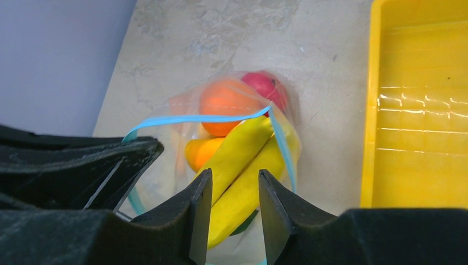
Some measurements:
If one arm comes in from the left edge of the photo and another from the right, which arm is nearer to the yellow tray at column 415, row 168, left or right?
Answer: right
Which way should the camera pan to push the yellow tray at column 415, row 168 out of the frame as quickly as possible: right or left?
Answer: left
